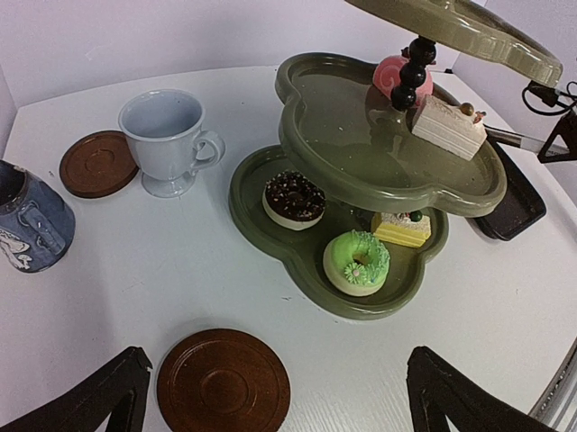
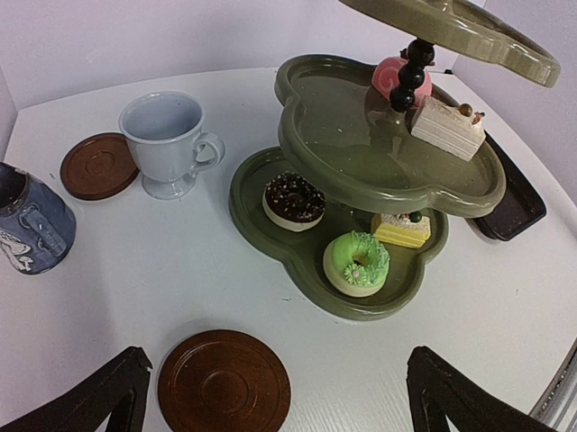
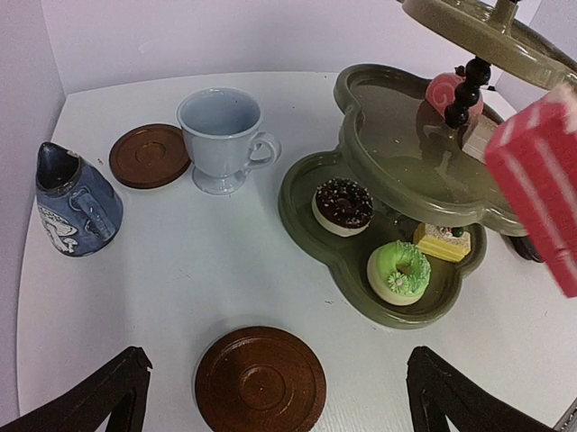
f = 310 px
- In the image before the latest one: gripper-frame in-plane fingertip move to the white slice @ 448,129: Right: 151 mm, then up: 52 mm
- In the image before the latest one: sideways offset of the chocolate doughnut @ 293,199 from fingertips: Right: 15 mm
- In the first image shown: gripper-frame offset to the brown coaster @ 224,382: Left: 45 mm, then down: 135 mm, then forward: 79 mm
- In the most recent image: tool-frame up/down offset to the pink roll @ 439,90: Up: 85 mm
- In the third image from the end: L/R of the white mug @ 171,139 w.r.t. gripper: Left
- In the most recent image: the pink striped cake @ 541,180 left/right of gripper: Right
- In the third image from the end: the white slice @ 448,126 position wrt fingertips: Right: 150 mm, then up: 54 mm, then forward: 184 mm
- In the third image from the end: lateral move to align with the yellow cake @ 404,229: Right: 138 mm
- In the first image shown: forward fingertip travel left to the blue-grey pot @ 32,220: 111 mm
